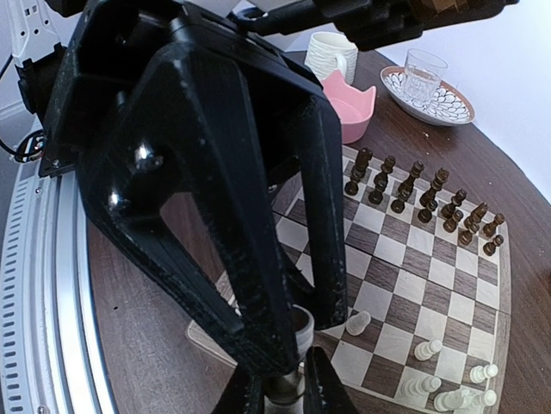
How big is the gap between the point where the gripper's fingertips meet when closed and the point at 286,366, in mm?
26

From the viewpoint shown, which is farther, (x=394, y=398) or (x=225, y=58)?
(x=394, y=398)

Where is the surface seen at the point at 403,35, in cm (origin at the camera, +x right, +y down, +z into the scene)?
(4.1, -5.6, 8.0)

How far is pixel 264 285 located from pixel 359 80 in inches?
23.36

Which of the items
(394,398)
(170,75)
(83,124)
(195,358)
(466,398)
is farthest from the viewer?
(195,358)

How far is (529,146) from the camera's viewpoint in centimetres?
42.6

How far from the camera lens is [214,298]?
0.08 metres

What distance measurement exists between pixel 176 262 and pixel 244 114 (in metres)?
0.05

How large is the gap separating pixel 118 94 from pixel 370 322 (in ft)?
0.77

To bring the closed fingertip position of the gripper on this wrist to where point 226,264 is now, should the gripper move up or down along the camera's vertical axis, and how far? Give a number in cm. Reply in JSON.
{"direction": "up", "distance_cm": 4.1}

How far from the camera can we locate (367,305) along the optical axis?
0.23 meters

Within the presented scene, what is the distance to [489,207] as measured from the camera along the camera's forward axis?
361 millimetres

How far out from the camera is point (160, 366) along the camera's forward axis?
0.677 ft

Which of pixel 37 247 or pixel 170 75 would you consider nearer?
pixel 170 75

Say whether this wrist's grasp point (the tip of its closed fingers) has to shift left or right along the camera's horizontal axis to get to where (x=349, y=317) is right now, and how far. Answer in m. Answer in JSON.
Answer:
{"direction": "right", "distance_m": 0.057}

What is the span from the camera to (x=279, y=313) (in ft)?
0.21

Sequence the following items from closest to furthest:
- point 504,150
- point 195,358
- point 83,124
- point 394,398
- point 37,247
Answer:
point 83,124, point 394,398, point 195,358, point 37,247, point 504,150

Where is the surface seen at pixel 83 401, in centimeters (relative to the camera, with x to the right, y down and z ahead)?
(-16.8, 16.9, 17.1)

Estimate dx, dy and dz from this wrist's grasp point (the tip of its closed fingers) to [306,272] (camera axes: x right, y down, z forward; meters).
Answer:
(0.021, 0.005, 0.157)

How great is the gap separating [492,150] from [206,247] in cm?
54.2

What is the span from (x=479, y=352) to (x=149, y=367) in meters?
0.30

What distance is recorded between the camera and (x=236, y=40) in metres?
0.08

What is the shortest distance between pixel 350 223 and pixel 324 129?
0.20m

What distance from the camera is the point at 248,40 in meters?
0.09

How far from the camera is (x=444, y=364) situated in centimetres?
20.0

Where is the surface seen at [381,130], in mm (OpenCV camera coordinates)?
(166, -119, 444)

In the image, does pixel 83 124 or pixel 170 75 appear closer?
pixel 170 75
